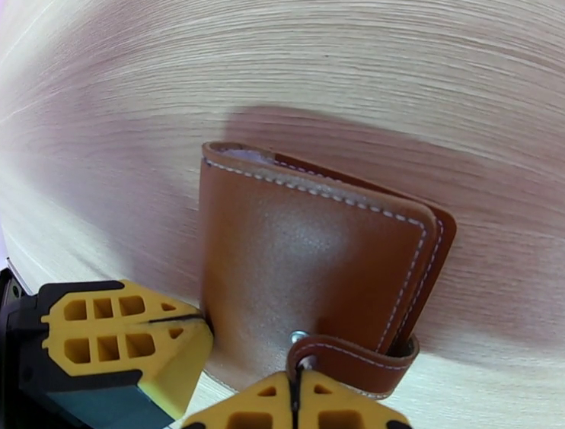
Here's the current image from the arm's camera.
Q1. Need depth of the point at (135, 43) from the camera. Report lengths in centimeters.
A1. 11.7cm

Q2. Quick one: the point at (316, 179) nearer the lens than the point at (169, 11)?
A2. Yes

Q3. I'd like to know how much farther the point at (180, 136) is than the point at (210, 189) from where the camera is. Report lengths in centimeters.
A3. 2.1cm

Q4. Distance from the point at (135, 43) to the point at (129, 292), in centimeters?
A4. 10.9cm

